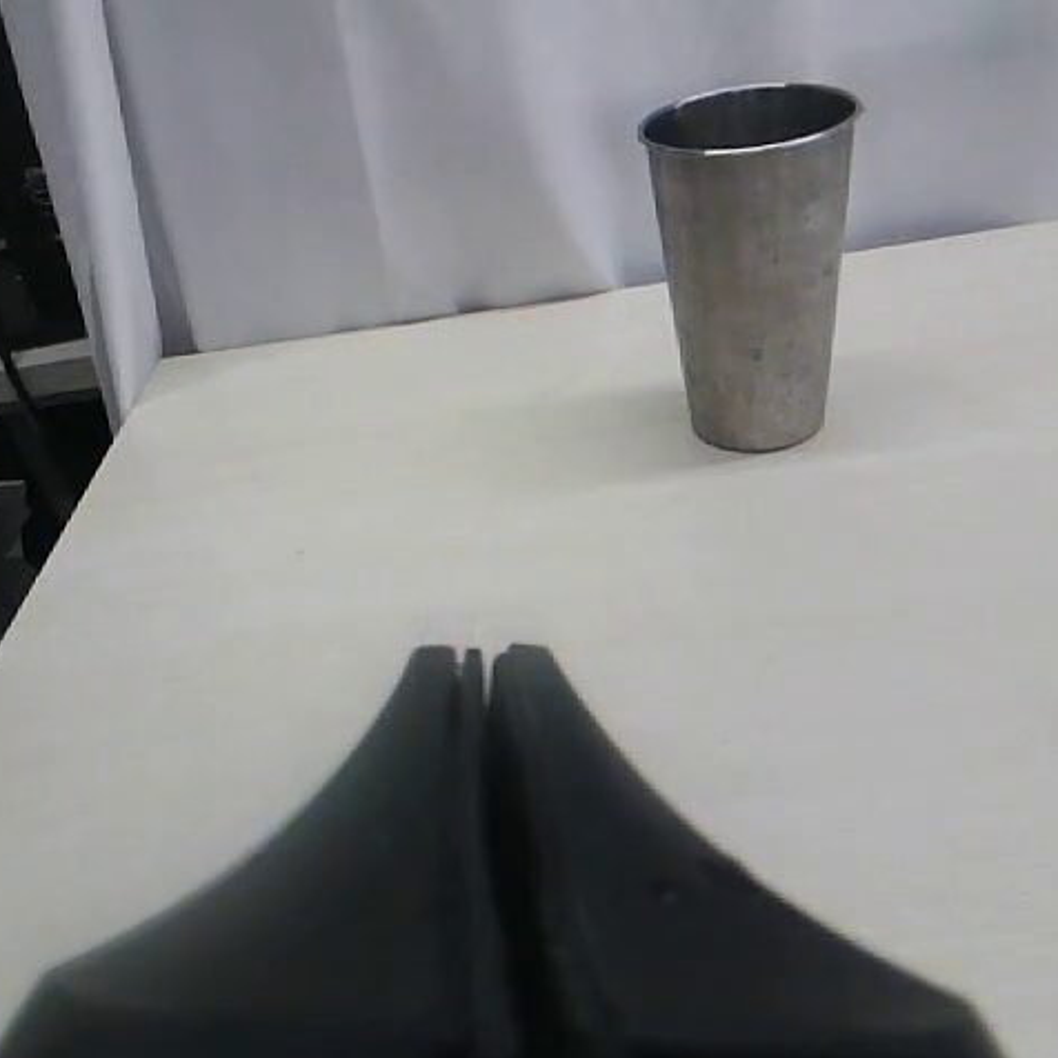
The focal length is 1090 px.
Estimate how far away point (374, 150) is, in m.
0.624
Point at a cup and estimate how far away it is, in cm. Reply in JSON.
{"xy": [750, 165], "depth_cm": 42.2}
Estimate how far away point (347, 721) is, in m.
0.398
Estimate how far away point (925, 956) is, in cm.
28.9
